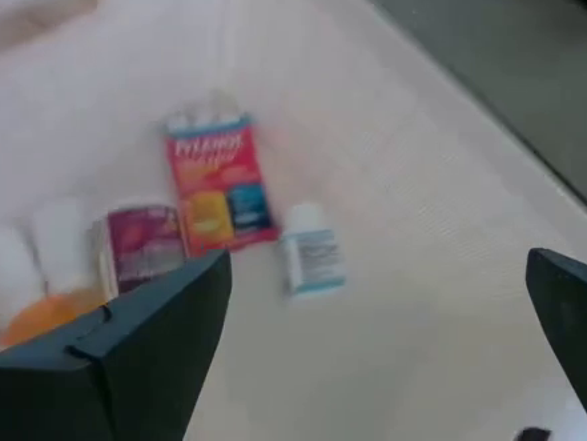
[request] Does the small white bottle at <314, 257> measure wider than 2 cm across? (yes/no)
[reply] Yes
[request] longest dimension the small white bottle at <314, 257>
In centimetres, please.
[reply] I'd guess 8.2 cm.
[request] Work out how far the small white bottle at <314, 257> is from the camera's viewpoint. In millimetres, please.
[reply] Maybe 399 mm.
